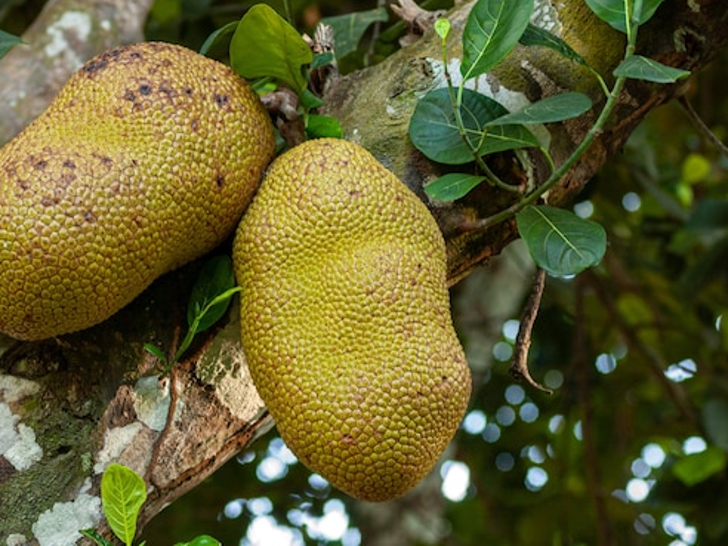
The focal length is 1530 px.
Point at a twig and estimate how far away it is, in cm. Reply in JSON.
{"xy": [526, 333], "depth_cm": 153.2}
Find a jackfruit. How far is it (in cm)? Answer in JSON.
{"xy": [349, 320], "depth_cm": 136.0}
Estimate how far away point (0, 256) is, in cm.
133.0
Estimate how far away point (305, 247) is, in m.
1.405
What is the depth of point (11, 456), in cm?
140.0
